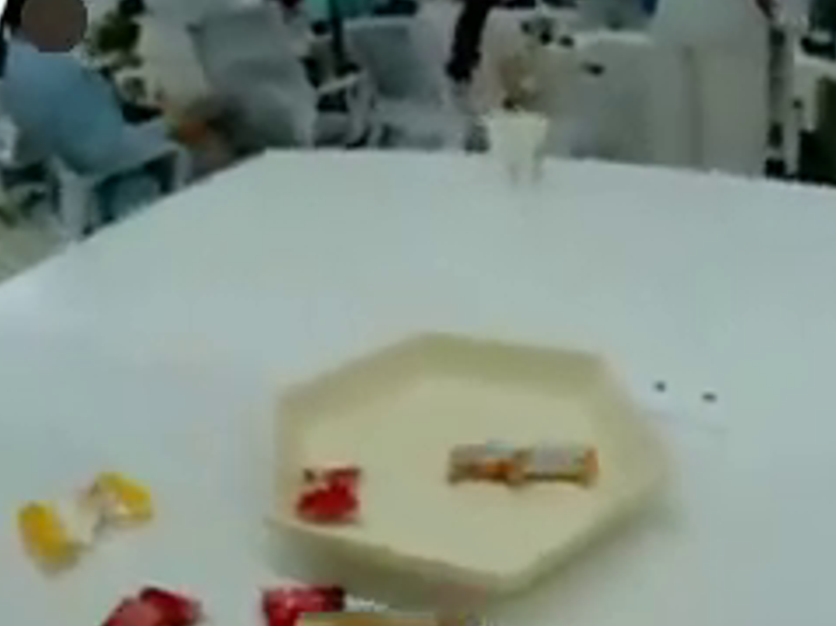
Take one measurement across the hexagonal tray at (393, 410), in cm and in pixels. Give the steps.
Real size: about 20.6 cm
Edge pixels: (277, 439), (659, 488)
Size in pixels = sqrt((659 - 277)^2 + (488 - 439)^2) = 385 px
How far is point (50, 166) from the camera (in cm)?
177.4
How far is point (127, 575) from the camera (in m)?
0.350
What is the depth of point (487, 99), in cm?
226.0
